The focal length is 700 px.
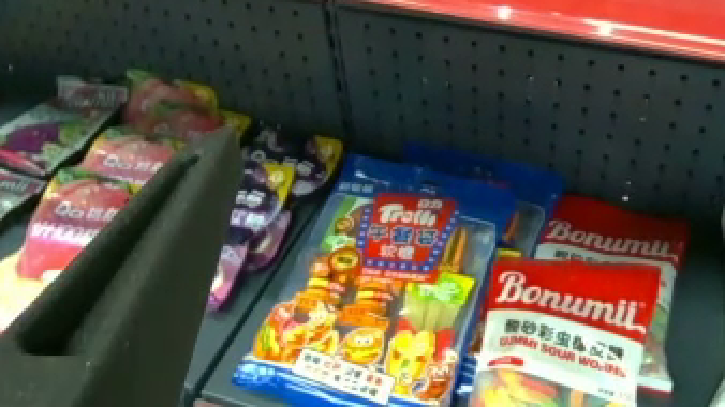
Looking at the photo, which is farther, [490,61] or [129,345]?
[490,61]

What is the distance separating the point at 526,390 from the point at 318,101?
36.2 centimetres

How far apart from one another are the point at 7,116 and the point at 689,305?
73.3 centimetres

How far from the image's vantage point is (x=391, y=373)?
509 millimetres

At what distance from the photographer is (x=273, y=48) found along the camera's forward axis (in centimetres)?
70.3

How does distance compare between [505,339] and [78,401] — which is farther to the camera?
[505,339]

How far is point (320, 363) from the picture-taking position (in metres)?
0.53

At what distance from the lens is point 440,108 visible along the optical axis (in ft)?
2.18

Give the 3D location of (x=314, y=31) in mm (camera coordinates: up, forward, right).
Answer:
(163, 673, -43)

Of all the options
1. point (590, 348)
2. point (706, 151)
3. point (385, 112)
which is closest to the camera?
point (590, 348)

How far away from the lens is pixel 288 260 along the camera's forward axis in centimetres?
64.2

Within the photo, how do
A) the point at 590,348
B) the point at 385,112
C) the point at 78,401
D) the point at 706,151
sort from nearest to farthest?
the point at 78,401 → the point at 590,348 → the point at 706,151 → the point at 385,112

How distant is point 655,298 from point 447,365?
0.554 ft

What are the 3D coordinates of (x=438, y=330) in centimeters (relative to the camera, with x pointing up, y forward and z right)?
(-9.6, 53.2, 5.9)

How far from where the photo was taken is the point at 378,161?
0.68 metres

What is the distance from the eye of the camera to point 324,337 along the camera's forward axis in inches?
21.28

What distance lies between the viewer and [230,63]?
0.74m

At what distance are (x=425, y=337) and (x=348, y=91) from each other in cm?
27.6

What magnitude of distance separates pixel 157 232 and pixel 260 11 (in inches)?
24.24

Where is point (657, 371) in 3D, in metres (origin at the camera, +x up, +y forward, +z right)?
(-0.125, 0.505, 0.219)

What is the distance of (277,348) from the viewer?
0.54 metres

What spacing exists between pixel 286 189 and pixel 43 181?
0.25 meters
